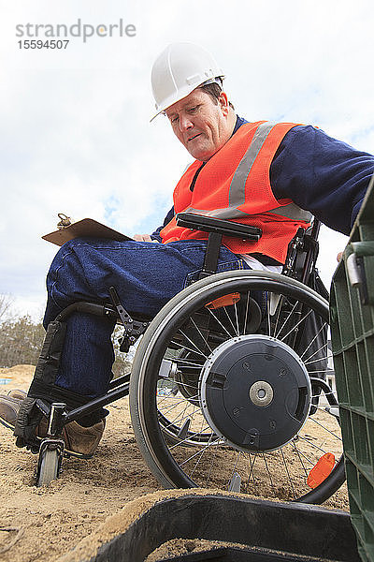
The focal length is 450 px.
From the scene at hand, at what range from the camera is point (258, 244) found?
180 centimetres

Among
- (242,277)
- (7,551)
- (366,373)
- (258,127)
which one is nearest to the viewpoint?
(366,373)

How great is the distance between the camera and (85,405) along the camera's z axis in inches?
65.1

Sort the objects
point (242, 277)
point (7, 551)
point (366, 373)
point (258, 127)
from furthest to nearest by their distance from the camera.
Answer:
point (258, 127), point (242, 277), point (7, 551), point (366, 373)

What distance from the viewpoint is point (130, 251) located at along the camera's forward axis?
1786 mm

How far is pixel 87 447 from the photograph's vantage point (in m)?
1.85

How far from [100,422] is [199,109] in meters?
1.47

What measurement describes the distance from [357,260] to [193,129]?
1628mm

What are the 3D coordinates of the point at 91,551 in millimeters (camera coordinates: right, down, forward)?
(-150, 422, 701)

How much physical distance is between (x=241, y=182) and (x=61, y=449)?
1.21 m

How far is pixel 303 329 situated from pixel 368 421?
1.14 m

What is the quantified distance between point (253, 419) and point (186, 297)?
451 millimetres

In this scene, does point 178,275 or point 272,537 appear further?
point 178,275

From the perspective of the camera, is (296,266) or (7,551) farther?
(296,266)

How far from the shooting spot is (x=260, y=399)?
146cm

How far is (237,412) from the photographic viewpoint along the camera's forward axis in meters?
1.45

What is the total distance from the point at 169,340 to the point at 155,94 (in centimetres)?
129

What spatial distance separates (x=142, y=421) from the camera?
1408 millimetres

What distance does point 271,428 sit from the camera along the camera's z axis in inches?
57.8

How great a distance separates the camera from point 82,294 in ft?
5.68

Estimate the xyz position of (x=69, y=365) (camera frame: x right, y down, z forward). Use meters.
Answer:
(-0.45, 0.32, 1.71)

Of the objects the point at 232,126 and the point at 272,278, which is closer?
the point at 272,278

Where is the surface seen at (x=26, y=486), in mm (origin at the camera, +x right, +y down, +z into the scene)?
(-534, 683, 1493)
